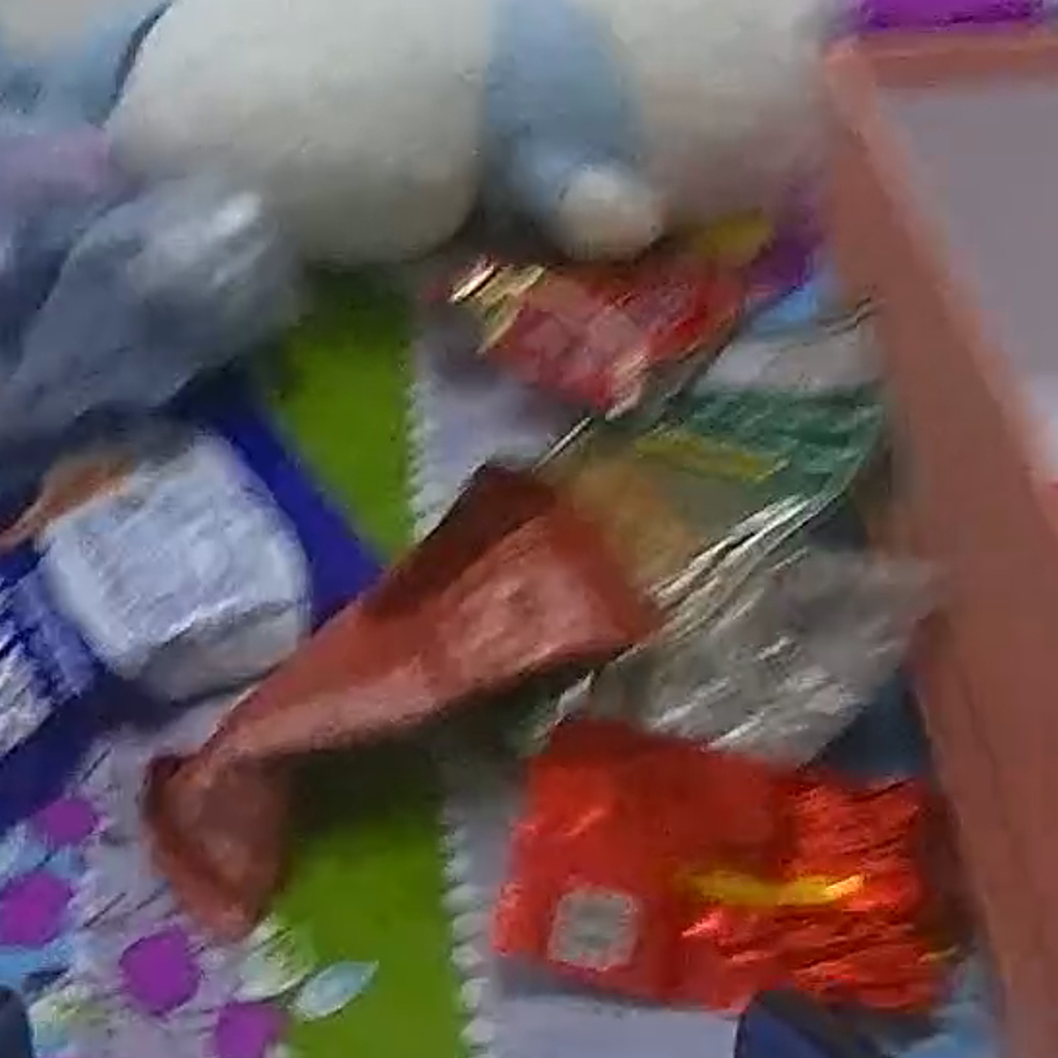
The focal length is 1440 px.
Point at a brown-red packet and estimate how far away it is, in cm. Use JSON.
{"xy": [422, 675], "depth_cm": 32.6}
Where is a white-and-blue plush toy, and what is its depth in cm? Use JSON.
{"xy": [480, 76], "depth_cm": 40.8}
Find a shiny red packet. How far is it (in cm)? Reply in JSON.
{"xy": [722, 869], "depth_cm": 30.4}
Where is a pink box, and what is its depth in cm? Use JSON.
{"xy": [1002, 559], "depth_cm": 25.1}
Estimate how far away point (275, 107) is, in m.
0.402
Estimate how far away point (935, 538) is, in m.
0.298
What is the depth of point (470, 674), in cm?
32.1
